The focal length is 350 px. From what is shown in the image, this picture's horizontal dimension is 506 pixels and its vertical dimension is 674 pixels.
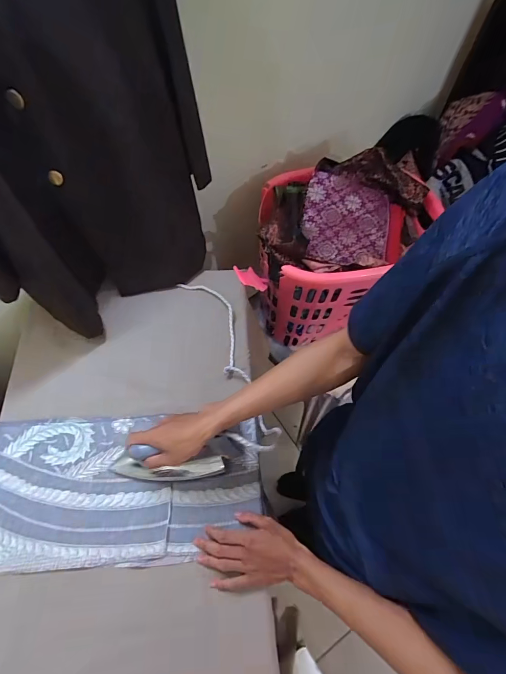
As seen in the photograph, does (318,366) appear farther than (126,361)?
No

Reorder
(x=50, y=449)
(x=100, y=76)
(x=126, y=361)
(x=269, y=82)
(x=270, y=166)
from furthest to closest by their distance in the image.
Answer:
(x=270, y=166)
(x=126, y=361)
(x=50, y=449)
(x=100, y=76)
(x=269, y=82)

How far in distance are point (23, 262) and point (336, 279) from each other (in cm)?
58.2

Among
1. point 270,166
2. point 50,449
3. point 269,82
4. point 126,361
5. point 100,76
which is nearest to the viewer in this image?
point 269,82

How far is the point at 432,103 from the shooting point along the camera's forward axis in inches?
42.73

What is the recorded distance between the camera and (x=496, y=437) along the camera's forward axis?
0.25 m

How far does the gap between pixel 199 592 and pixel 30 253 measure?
2.270 ft

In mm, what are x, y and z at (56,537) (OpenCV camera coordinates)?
(-315, 323, 567)

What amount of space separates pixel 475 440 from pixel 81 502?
1.938ft

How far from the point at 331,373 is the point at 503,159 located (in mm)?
934

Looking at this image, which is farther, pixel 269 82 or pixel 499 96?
pixel 499 96

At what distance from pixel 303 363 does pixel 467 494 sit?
232 millimetres

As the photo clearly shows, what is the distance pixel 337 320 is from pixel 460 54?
826 millimetres

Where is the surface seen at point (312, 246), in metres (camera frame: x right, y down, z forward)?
(0.139, -0.212, 0.829)

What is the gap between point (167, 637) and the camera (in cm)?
61.5

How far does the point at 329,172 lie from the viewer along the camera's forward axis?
0.83 m

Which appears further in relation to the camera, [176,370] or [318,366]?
[176,370]

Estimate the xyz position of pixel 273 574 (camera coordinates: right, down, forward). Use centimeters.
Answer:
(3.0, 35.1, 52.1)

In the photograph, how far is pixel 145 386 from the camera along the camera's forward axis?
0.70 meters

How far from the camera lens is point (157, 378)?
70.3 cm

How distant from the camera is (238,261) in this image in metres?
1.13

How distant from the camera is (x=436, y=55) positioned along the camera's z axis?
0.93m

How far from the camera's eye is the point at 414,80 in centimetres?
97.5
